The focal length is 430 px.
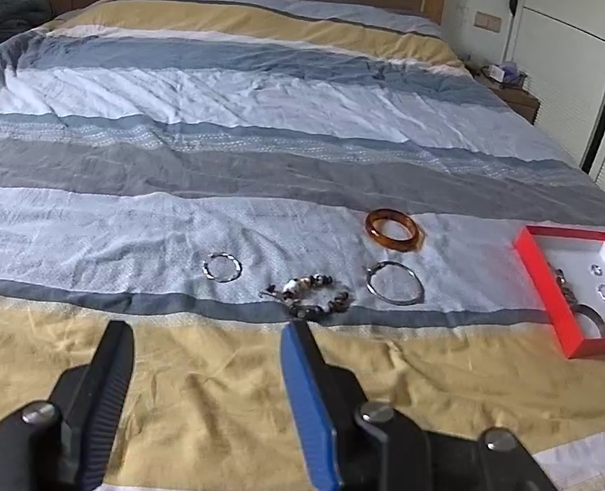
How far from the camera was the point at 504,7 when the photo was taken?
1878 mm

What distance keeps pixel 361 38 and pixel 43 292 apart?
143.5cm

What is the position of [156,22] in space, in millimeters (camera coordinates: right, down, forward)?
(-473, -770, 1270)

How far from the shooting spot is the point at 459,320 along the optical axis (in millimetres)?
462

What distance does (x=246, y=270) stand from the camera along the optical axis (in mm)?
458

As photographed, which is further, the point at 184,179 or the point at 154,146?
the point at 154,146

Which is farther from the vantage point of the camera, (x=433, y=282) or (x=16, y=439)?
(x=433, y=282)

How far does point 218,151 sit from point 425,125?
1.649ft

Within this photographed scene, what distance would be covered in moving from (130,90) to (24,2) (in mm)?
1238

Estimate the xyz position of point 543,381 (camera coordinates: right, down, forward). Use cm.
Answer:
(27.2, 14.9, 40.5)

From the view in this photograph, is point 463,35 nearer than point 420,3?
No

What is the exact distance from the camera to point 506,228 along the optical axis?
61.6 cm

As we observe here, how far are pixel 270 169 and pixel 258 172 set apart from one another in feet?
0.07

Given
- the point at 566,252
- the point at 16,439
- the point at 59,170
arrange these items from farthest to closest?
the point at 566,252 > the point at 59,170 > the point at 16,439

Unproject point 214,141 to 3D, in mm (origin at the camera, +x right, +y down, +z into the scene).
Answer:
(-143, -172, 686)

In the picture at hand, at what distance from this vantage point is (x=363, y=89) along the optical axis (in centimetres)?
105.1

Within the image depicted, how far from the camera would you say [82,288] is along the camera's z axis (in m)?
0.39

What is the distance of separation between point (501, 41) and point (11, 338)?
8.144ft

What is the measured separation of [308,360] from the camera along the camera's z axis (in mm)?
104

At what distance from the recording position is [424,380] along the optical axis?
389 mm

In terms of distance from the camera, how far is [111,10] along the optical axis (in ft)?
4.17

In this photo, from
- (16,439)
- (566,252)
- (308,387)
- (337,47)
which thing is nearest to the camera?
(16,439)

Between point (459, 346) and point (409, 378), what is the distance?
0.08 metres
